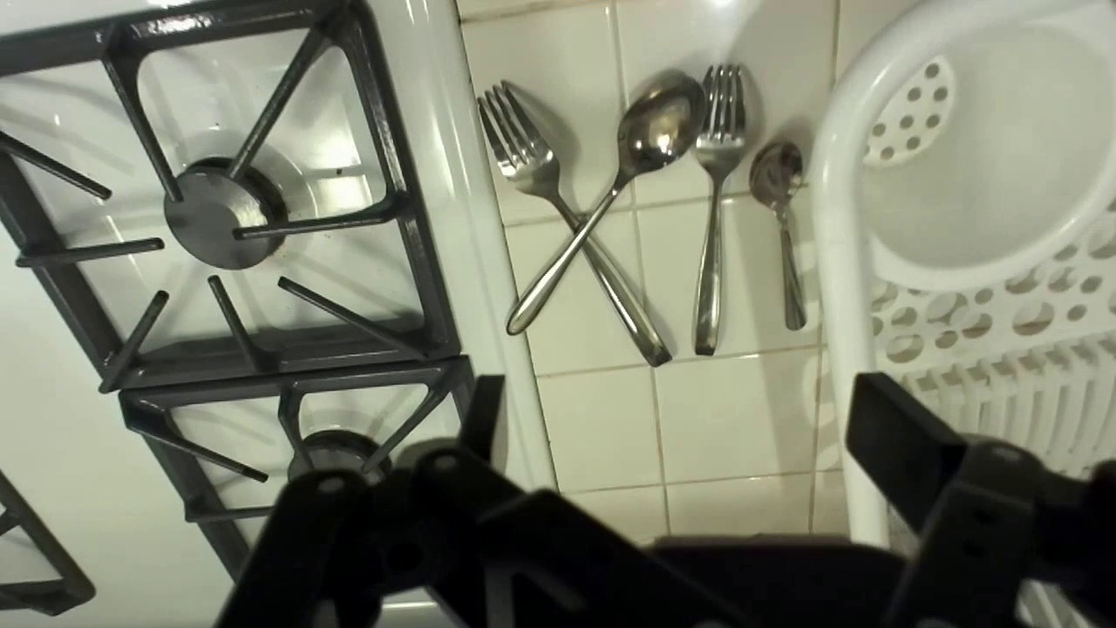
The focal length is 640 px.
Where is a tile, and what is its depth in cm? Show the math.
Position in the image: (602, 427)
Edge pixels: (548, 435), (656, 425)
Apparent size = sqrt((656 - 548)^2 + (435 - 425)^2) = 108 px
Physical size ≈ 8.0 cm
Depth = focal length * physical size / apparent size = 640 * 8.0 / 108 = 47.4 cm
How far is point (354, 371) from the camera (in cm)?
45.6
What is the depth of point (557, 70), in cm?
34.6
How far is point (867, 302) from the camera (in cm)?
29.8
